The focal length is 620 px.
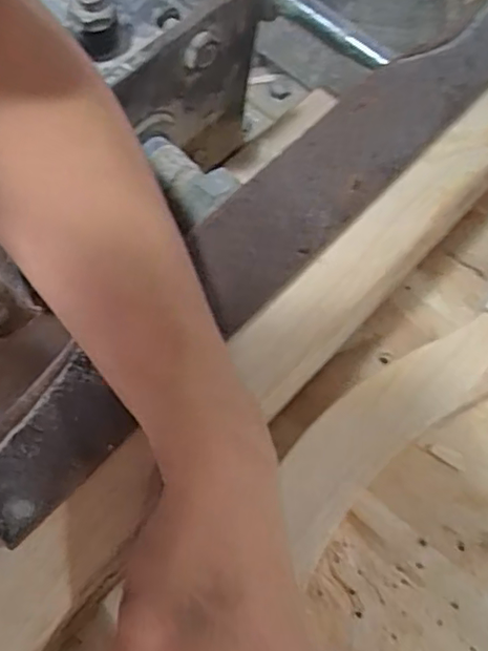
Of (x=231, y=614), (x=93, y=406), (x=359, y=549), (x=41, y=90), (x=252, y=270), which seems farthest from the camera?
(x=359, y=549)

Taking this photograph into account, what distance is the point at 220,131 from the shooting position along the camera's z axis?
0.442 metres

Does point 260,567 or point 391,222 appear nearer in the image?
point 260,567

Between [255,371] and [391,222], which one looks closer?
[255,371]

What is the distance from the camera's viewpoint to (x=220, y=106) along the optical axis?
0.424 meters

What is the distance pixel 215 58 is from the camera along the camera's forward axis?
379 mm

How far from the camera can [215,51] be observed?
367mm

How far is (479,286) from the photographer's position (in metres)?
0.439

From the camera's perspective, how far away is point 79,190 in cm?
23.1

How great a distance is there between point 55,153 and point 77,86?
2.7 cm

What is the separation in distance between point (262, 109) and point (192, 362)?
1.188ft

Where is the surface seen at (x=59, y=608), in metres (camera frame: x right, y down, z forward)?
(-0.072, 0.110, 0.231)

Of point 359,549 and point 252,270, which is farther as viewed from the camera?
point 359,549

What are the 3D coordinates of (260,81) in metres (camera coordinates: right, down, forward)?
(0.013, -0.204, 0.545)

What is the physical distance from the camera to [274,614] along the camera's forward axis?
210 mm

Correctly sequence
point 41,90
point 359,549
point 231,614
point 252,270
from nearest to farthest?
point 231,614 < point 41,90 < point 252,270 < point 359,549

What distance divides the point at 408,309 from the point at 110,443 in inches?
9.50

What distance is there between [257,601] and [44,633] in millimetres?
87

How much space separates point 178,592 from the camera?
0.209 m

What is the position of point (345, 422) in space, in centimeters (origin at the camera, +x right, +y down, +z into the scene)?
(5.6, 5.4, 34.7)

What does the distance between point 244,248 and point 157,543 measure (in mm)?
149

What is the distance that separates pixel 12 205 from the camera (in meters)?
0.239
